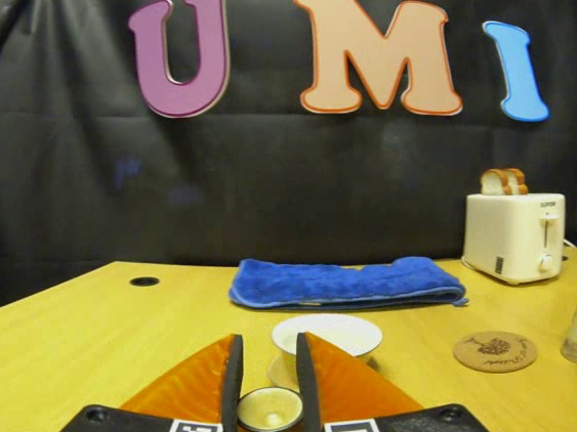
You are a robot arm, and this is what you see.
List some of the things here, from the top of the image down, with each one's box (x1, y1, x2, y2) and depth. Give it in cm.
1. colorful letter: [483, 21, 549, 122], 54.5 cm
2. white toaster: [462, 193, 565, 285], 39.3 cm
3. blue towel: [230, 257, 467, 310], 43.3 cm
4. white bowl: [272, 313, 382, 359], 22.4 cm
5. round cork coaster: [454, 331, 537, 373], 22.7 cm

